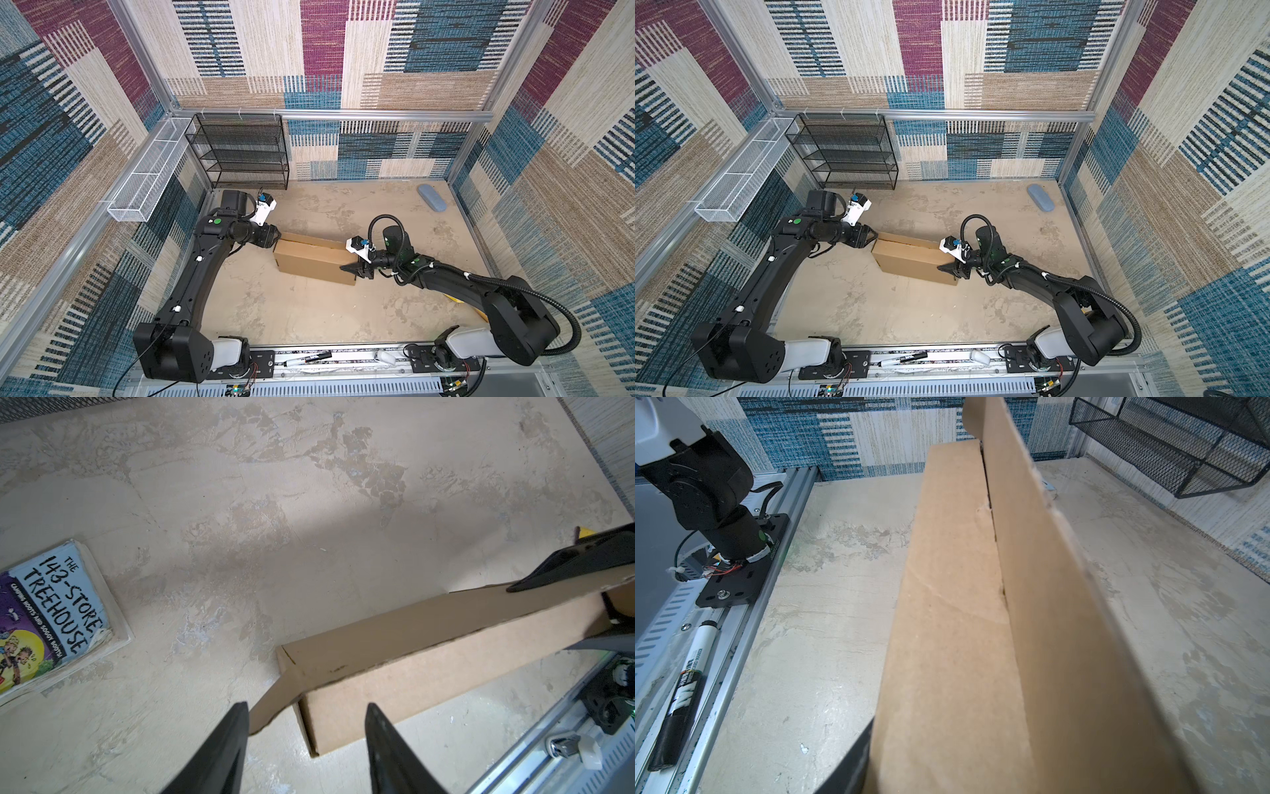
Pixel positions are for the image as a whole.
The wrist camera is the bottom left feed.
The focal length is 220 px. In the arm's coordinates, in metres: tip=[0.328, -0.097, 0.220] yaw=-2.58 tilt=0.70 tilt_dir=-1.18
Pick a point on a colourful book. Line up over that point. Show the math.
Colourful book: at (51, 620)
Where the gripper would land: (279, 667)
Gap right in the picture ≈ -0.245 m
Gap up in the picture ≈ 0.052 m
Picture right, in the arm's axes = (cos(yaw), sin(yaw)) = (cos(-2.58), sin(-2.58)) = (-0.846, -0.533)
Picture up, in the arm's axes = (-sin(yaw), cos(yaw)) = (0.533, -0.846)
Move = gap right × picture right + gap up × picture up = -0.245 × (-0.846, -0.533) + 0.052 × (0.533, -0.846) = (0.235, 0.087) m
Goal = tip + move = (0.328, -0.097) + (0.235, 0.087) = (0.563, -0.010) m
Distance to move = √(0.235² + 0.087²) = 0.251 m
Lined up already (within 0.02 m)? 0.251 ≥ 0.02, so no
